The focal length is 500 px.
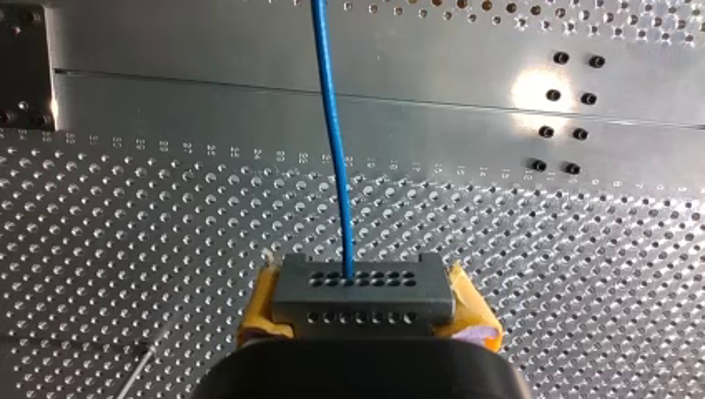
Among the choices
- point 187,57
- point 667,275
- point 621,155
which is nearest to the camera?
point 187,57

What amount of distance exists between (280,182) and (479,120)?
0.596 ft

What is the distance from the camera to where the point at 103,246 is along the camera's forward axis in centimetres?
46.1

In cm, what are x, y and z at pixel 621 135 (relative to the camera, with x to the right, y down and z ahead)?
(23.0, -6.7, 43.4)

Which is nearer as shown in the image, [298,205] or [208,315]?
[298,205]

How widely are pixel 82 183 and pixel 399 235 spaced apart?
0.286 m

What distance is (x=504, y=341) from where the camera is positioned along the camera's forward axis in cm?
49.5

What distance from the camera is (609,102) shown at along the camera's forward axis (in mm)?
425

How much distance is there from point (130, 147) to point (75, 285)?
147mm

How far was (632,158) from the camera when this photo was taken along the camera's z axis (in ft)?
1.444

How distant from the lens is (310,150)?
0.435 m

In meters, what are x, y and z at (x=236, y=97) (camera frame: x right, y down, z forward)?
(-0.099, -0.098, 0.421)

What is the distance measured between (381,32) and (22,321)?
432 mm

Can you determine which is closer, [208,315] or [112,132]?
[112,132]

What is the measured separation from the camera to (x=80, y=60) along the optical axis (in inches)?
16.18

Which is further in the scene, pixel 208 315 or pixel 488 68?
pixel 208 315

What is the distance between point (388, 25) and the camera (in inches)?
15.94

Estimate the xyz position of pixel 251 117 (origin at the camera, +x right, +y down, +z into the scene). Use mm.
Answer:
(-87, -82, 426)

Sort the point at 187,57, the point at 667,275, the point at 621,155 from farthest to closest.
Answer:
the point at 667,275, the point at 621,155, the point at 187,57

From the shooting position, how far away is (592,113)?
0.428 meters

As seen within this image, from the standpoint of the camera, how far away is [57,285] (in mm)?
472

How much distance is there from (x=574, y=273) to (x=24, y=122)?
0.505 meters

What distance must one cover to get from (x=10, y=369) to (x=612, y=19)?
641 mm
